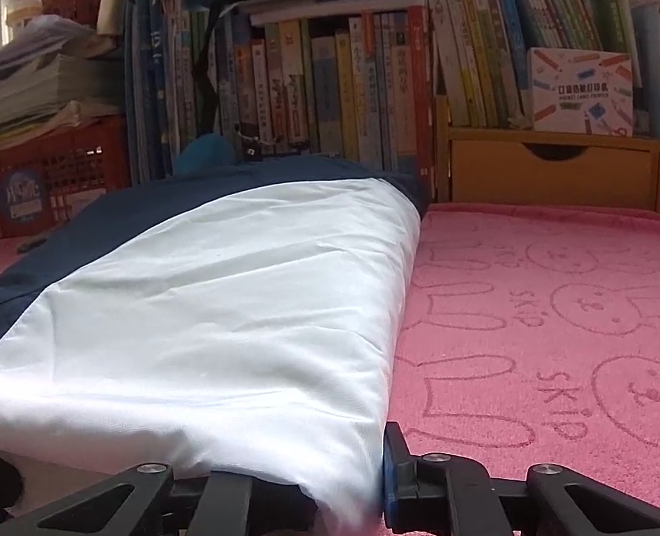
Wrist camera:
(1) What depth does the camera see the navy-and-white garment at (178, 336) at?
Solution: 15.6cm
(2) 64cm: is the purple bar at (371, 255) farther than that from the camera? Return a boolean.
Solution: I don't see a purple bar.
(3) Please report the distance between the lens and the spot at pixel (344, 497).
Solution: 9.5cm
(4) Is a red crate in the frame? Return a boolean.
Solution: true
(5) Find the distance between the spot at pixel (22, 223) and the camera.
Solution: 61.8cm
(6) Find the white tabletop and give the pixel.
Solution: This photo doesn't show any white tabletop.
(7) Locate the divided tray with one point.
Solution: I can't find the divided tray in this picture.
